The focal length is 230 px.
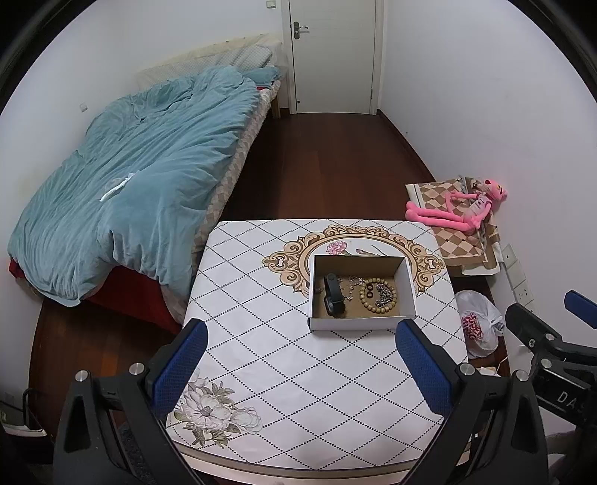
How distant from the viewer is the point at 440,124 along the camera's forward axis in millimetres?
1028

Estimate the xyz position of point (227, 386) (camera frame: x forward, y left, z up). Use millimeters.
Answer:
(337, 127, -232)

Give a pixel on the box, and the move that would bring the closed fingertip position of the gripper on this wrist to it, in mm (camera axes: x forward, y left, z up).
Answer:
(361, 323), offset (220, -99, -78)

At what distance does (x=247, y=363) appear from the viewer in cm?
36.3

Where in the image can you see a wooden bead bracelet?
(378, 296)

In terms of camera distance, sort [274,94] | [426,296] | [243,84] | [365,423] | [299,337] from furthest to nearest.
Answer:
[274,94] → [243,84] → [426,296] → [299,337] → [365,423]

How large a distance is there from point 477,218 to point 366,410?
782 millimetres

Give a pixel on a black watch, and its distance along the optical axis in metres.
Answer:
[333, 297], 0.383 metres

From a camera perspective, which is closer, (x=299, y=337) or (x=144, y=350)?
(x=299, y=337)

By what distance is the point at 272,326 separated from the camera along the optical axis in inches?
15.93

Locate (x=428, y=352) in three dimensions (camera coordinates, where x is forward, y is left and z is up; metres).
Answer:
(0.078, -0.053, -0.041)

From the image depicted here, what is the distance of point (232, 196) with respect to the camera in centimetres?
131.0

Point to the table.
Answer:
[284,358]

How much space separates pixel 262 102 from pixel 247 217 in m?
0.728

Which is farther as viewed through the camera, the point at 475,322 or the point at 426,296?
the point at 475,322

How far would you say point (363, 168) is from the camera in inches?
56.54

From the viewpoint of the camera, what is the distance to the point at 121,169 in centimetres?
63.3

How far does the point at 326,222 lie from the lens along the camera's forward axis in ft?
1.801

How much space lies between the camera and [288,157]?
153.9 cm

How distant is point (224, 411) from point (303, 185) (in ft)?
4.063

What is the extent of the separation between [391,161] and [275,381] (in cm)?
162.3
